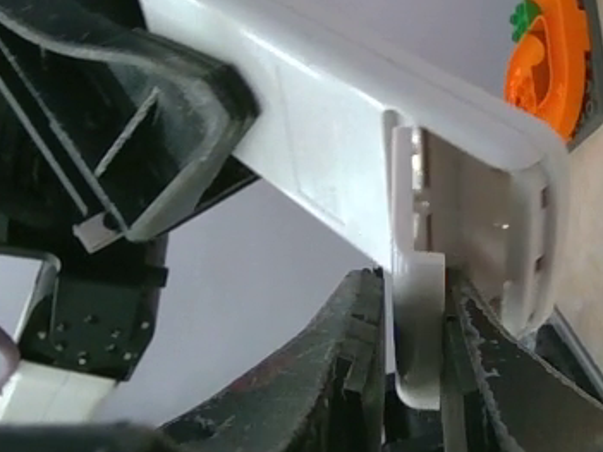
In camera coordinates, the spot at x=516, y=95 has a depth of 58.7 centimeters.
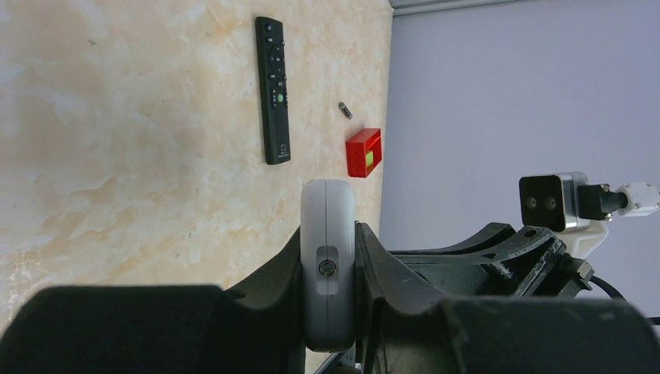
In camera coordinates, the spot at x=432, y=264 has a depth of 19.8 centimeters.
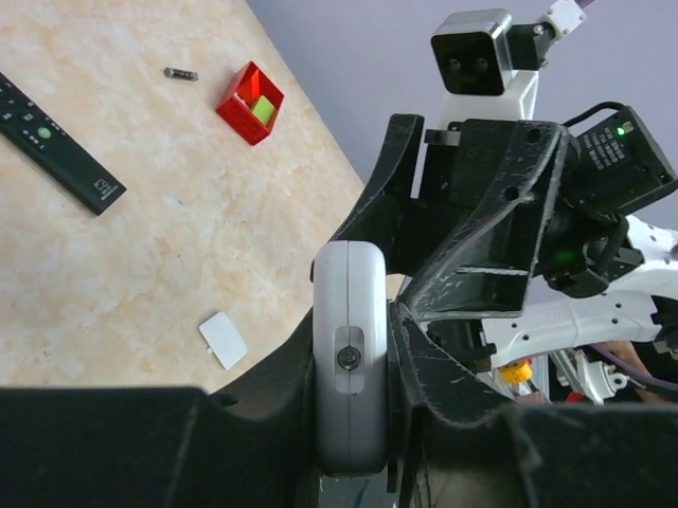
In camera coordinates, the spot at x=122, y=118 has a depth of 45.2 centimeters.
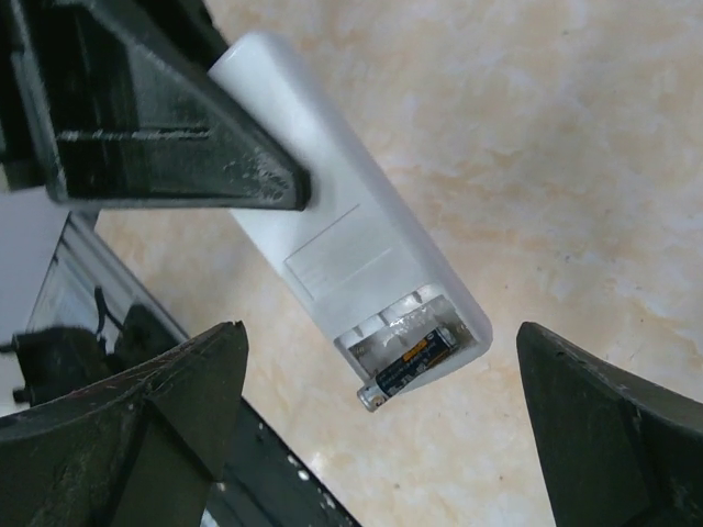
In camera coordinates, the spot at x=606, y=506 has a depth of 8.5 centimeters.
